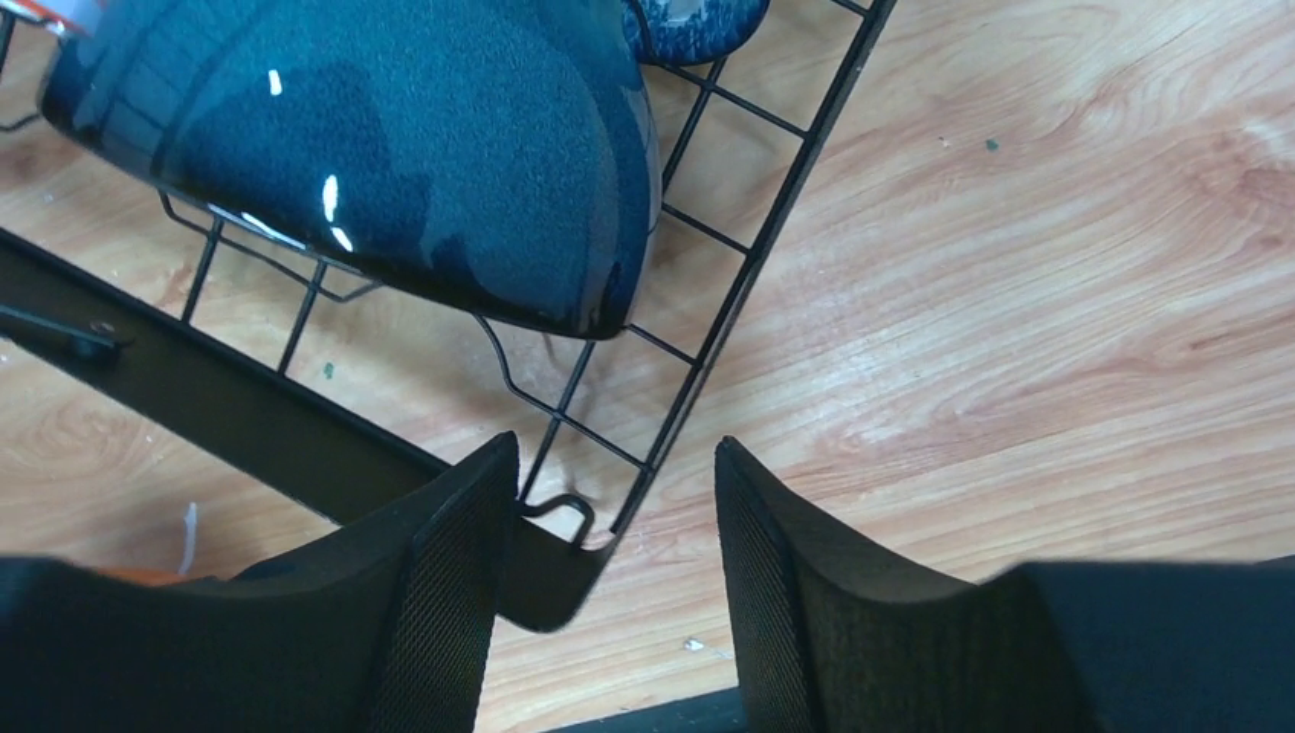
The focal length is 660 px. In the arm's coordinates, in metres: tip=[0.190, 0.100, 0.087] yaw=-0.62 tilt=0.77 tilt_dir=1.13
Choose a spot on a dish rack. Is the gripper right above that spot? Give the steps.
Dish rack: at (96, 332)
Going straight down, the gripper lands at: (662, 394)
Error right in the image ≈ -0.144 m
Error up in the image ≈ 0.023 m
Image right, in the arm's axes = (cos(yaw), sin(yaw)) = (cos(-0.62), sin(-0.62)) = (0.814, -0.581)
Image up, in the arm's axes = (-sin(yaw), cos(yaw)) = (0.581, 0.814)
Move = error right × image right + error up × image up = -0.144 × (0.814, -0.581) + 0.023 × (0.581, 0.814) = (-0.104, 0.102) m
Goal = tip + move = (0.190, 0.100) + (-0.104, 0.102) = (0.086, 0.202) m
Length of the move = √((-0.104)² + 0.102²) = 0.146 m
Lined up (within 0.02 m)? 0.146 ≥ 0.02, so no
